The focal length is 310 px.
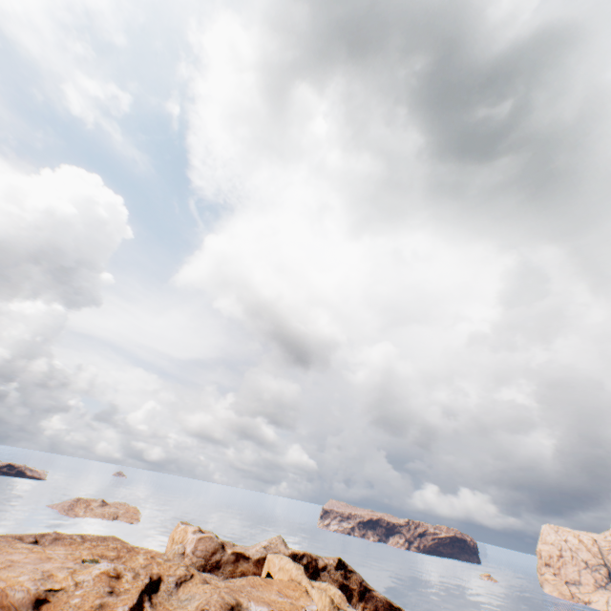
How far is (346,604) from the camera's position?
51281 millimetres

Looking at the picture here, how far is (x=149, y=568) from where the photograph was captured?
35406 millimetres

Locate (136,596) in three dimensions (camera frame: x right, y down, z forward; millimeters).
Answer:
(-16297, 28116, 29547)

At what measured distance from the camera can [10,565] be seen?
30062 millimetres

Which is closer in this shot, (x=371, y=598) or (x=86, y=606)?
(x=86, y=606)

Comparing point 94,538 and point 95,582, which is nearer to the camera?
point 95,582

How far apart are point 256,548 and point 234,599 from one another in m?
38.3

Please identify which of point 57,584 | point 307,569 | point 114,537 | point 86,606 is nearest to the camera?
point 86,606

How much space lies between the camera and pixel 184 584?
35.7 meters

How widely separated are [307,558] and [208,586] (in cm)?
3862

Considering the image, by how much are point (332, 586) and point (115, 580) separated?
39.1 m

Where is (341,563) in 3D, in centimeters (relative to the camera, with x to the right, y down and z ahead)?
(798, 5753, 6806)

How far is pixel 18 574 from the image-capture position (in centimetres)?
2827

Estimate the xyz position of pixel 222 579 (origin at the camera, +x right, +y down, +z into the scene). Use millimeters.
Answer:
(-13558, 44906, 50156)

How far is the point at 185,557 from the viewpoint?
179ft

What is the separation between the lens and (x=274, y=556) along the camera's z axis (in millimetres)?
57531

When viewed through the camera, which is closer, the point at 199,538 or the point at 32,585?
the point at 32,585

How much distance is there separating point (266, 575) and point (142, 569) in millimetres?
33494

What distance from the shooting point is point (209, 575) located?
4628 centimetres

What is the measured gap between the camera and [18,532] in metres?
72.6

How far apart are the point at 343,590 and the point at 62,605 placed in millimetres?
58127

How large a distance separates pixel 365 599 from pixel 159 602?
54.1 meters

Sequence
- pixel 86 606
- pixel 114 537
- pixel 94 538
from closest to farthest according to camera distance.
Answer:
pixel 86 606 → pixel 94 538 → pixel 114 537
